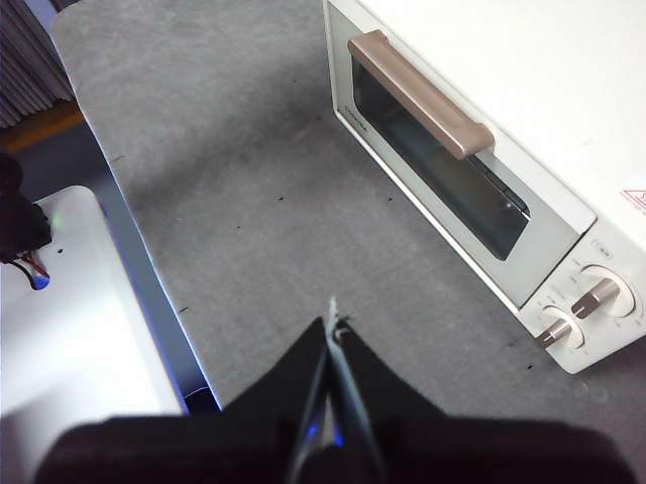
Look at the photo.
The depth at the beige handle is 31 centimetres.
